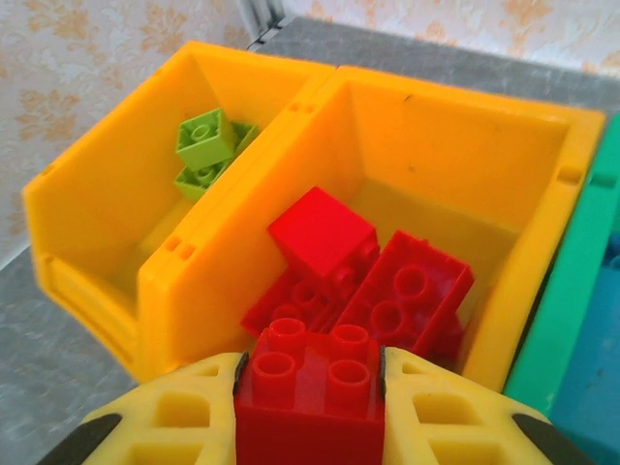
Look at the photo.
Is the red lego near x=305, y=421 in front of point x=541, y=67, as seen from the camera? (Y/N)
Y.
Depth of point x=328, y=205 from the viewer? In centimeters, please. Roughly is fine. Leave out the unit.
17
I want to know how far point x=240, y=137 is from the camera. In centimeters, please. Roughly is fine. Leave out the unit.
28
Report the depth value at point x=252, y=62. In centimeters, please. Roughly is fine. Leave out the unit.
22
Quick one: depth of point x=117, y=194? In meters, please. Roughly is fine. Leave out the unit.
0.24
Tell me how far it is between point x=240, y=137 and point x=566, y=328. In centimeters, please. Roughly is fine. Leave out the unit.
24
